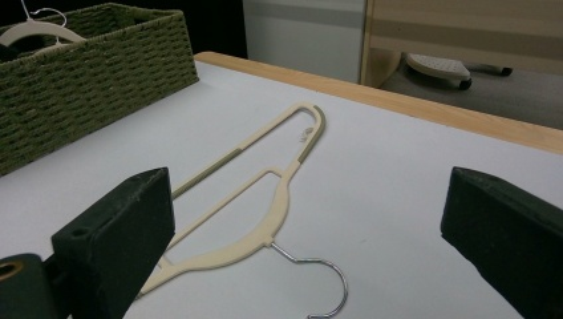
**Where along the depth axis is pixel (150, 254), counting from the camera (cm)?**
8

**Pixel (295, 43) or pixel (270, 266): which one is nearer the camera?**
pixel (270, 266)

**Find the distance between pixel (241, 247) and the camera. [cm]**
25

**Need depth of pixel (384, 41) from the camera. [cm]**
139

**Is it pixel (491, 198) or pixel (37, 45) that's closer to the camera?**
pixel (491, 198)

